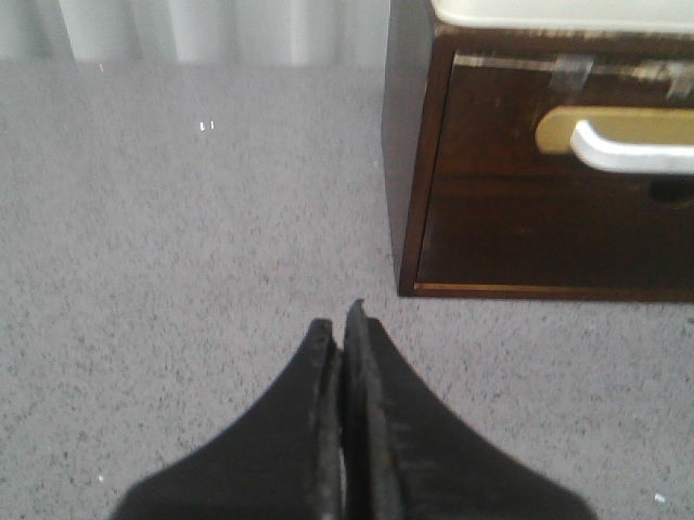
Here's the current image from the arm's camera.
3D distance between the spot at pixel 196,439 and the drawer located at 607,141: 11.6 inches
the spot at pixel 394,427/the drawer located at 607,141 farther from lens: The drawer located at 607,141
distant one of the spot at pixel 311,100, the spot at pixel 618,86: The spot at pixel 311,100
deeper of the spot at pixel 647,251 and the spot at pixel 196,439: The spot at pixel 647,251
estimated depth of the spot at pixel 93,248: 17.9 inches
